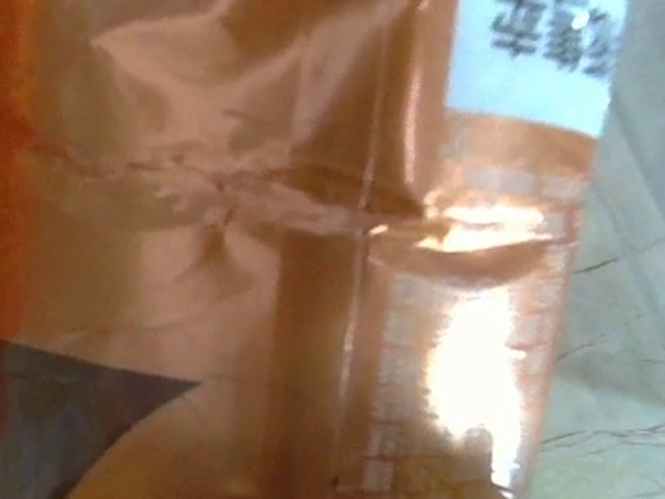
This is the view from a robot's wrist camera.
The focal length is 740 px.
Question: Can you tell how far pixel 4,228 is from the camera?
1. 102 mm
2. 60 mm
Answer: 2

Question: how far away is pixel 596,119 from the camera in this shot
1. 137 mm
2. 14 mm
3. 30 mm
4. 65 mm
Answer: 4

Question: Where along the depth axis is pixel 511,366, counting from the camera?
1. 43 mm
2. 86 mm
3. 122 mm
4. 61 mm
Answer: 4

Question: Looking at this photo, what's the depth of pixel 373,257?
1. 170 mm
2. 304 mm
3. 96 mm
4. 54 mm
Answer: 4

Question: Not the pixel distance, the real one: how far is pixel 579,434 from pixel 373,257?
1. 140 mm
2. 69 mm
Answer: 2

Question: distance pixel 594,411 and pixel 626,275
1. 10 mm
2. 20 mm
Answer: 2

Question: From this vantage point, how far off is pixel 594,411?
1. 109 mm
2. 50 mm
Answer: 1

